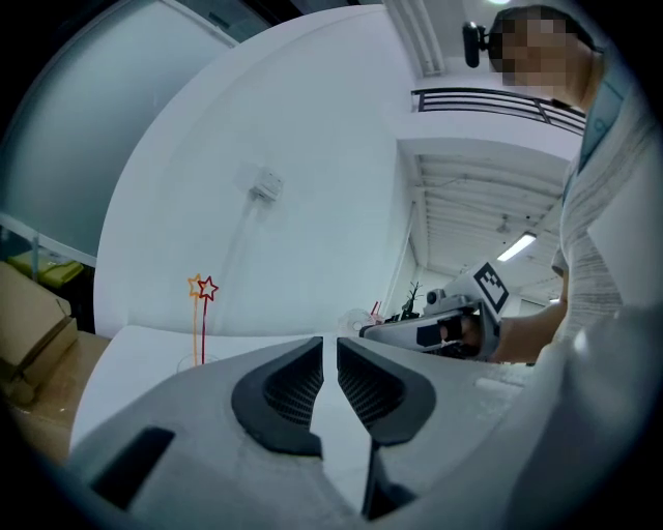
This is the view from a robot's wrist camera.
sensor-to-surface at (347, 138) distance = 71.2 cm.
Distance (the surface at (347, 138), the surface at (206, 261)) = 86.8 cm.
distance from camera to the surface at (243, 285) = 49.0 cm.
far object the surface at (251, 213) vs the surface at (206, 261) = The surface at (251, 213).
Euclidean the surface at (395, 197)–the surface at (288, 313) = 144.0 cm.
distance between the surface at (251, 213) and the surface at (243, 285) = 24.0 cm.
